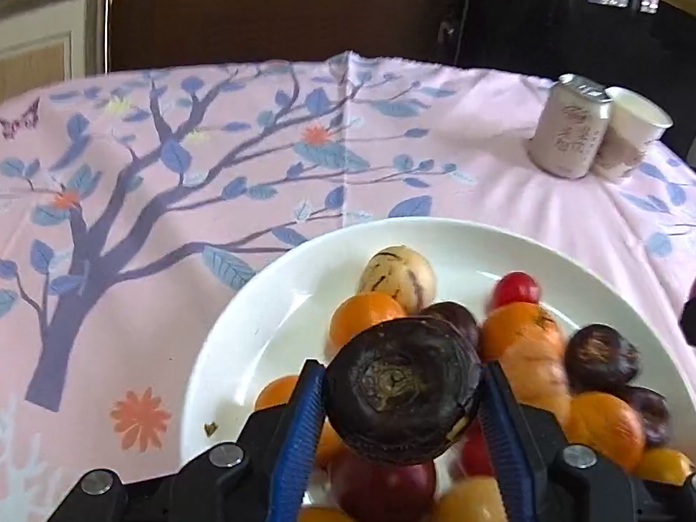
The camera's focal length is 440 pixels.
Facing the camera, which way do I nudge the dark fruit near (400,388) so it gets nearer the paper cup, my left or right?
left
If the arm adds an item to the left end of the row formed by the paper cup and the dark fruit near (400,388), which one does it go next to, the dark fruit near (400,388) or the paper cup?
the dark fruit
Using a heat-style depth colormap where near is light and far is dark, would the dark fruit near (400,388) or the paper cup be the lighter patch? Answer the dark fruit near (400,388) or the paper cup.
the dark fruit
